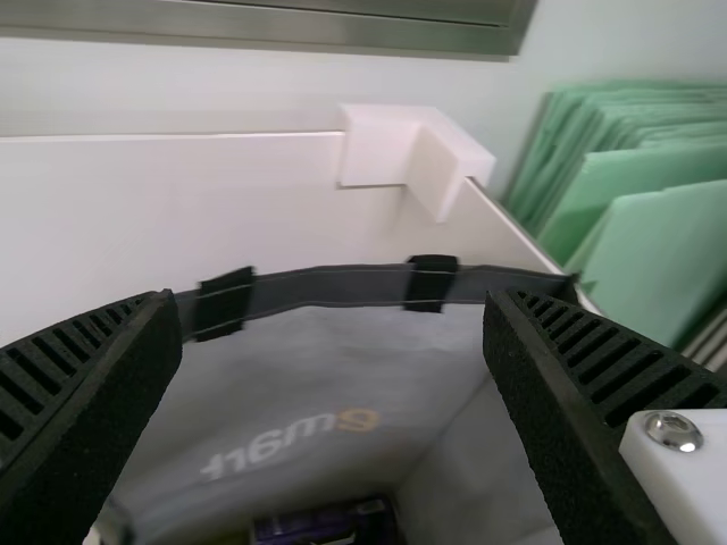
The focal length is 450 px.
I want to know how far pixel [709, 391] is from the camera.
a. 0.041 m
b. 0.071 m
b
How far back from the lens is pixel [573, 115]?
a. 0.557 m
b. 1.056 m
a
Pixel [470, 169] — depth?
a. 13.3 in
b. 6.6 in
a
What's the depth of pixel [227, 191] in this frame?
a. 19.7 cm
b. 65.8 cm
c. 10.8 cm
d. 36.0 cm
d
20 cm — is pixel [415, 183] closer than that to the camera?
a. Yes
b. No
b
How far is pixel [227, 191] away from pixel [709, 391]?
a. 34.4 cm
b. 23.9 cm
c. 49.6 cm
a
